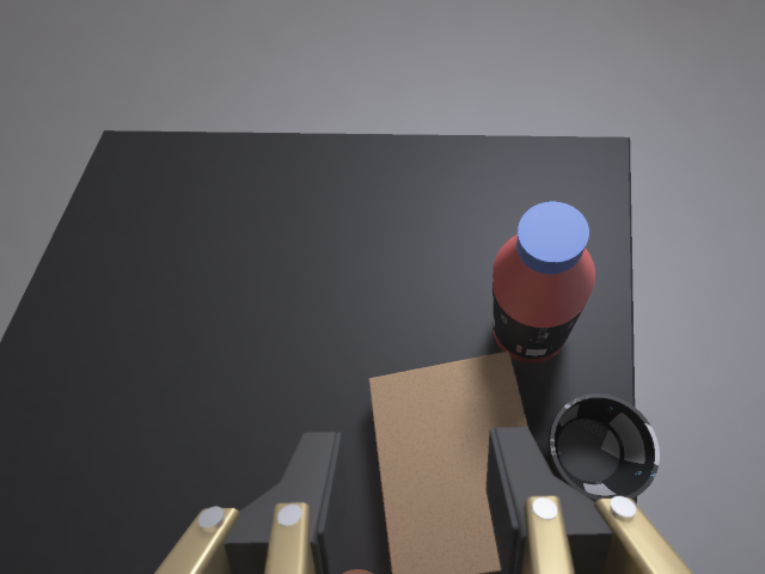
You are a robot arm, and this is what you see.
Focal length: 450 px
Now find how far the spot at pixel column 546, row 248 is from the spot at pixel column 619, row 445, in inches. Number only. 7
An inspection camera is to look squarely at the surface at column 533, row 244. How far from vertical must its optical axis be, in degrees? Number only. 0
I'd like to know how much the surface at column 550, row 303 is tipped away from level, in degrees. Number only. 66
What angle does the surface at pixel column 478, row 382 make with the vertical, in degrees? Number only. 90
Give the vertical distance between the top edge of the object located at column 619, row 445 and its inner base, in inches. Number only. 2
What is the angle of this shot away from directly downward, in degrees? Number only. 26
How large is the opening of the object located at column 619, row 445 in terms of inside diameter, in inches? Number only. 2
